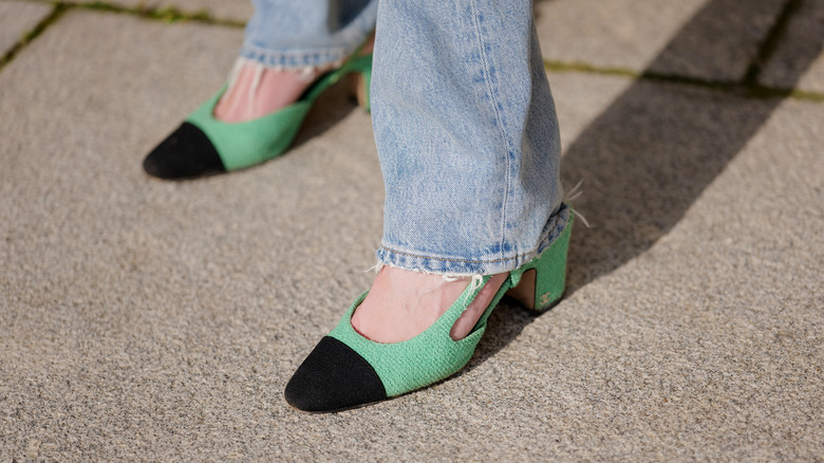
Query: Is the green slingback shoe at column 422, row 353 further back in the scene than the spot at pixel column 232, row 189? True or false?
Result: False
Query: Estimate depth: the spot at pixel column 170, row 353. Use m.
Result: Roughly 0.88 metres
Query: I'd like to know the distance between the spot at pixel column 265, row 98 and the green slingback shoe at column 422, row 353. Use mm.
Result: Roughly 351 millimetres
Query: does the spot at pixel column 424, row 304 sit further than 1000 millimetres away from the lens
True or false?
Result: False
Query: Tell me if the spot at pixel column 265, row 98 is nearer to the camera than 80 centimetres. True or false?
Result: False
